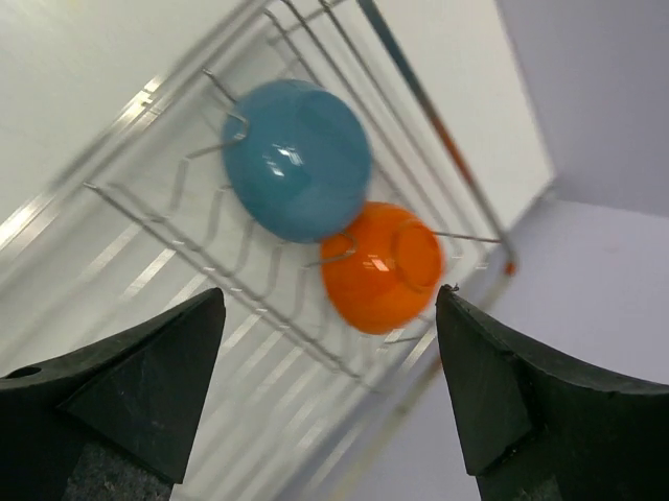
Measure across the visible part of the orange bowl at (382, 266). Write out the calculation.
True size ≈ 10.0 cm
Edges: (336, 309), (426, 227)
Size in pixels = √((426 − 336)² + (309 − 227)²) = 122 px
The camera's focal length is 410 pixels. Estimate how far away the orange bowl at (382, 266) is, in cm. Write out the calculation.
Depth = focal length × true size / size in pixels = 410 × 10.0 / 122 = 33.6 cm
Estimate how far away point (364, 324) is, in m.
0.331
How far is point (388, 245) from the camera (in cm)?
31.2
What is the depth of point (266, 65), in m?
0.317
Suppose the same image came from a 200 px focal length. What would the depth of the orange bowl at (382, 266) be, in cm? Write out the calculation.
Depth = focal length × true size / size in pixels = 200 × 10.0 / 122 = 16.4 cm
